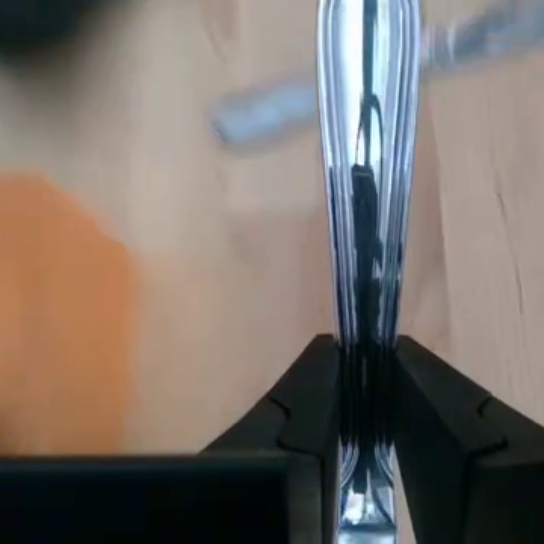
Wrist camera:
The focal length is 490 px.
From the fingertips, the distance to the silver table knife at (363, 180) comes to 1.6 in.
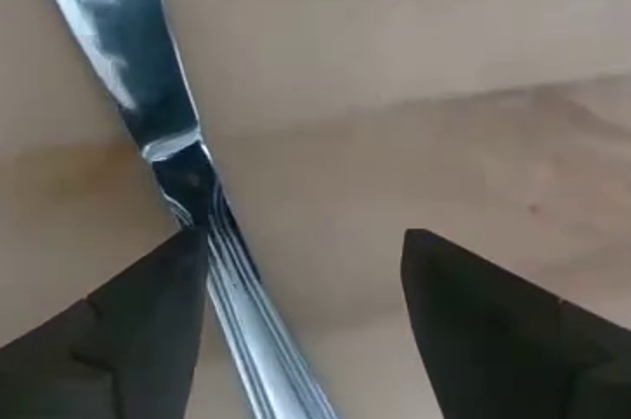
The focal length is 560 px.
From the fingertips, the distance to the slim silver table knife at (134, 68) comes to 1.9 in.
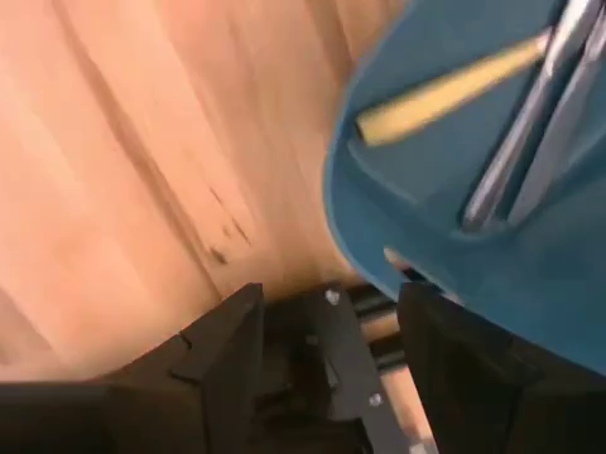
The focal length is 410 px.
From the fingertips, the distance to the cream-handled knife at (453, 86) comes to 7.4 in.
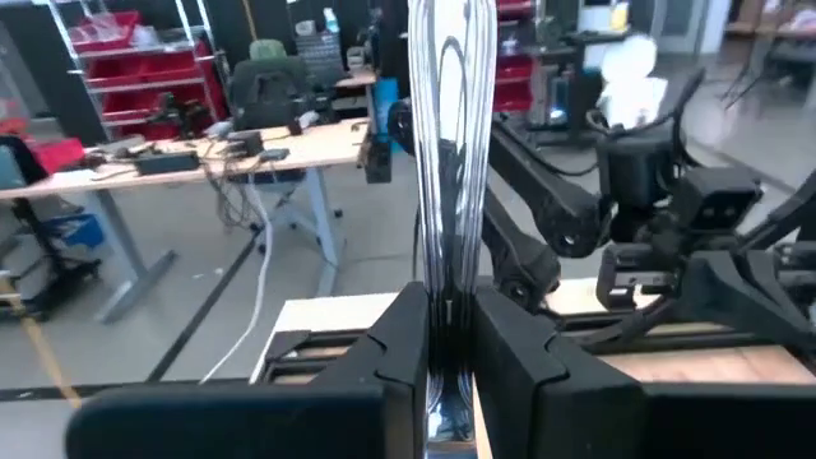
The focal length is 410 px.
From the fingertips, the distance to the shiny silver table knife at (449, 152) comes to 1.6 in.
